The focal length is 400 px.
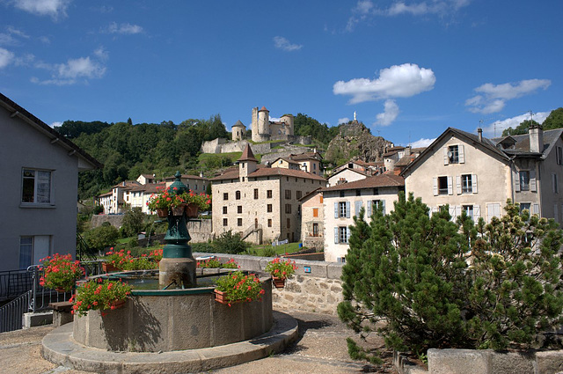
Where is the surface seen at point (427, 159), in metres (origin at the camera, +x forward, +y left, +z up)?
(34.53, -12.51, 2.34)

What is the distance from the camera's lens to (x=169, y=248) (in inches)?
336

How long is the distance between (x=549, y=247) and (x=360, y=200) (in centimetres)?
3417

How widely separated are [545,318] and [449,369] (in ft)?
4.46

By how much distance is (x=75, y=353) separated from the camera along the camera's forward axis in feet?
22.4

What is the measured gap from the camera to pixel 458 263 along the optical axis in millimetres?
5652

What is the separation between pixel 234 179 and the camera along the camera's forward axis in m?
65.8

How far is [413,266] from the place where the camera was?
18.1 feet

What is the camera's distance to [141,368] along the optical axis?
6.25m

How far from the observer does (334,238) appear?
133 feet

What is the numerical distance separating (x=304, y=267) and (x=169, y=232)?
13.2 feet

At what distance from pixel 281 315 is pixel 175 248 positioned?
3321mm

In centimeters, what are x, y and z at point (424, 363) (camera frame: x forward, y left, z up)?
(585, -208, -256)

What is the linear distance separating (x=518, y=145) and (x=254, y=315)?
3362 cm

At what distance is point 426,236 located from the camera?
19.9ft

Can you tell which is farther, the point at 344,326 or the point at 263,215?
the point at 263,215

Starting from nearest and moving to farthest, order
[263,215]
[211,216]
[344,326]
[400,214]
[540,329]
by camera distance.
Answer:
1. [540,329]
2. [400,214]
3. [344,326]
4. [263,215]
5. [211,216]

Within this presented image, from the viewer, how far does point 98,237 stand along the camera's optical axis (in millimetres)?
57062

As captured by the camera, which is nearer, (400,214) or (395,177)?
(400,214)

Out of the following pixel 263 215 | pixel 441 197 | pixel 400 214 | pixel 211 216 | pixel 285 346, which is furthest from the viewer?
pixel 211 216

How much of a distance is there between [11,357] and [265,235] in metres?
55.3

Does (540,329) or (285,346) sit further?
(285,346)

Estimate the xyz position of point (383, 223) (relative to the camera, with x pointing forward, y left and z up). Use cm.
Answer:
(651, -165, -60)
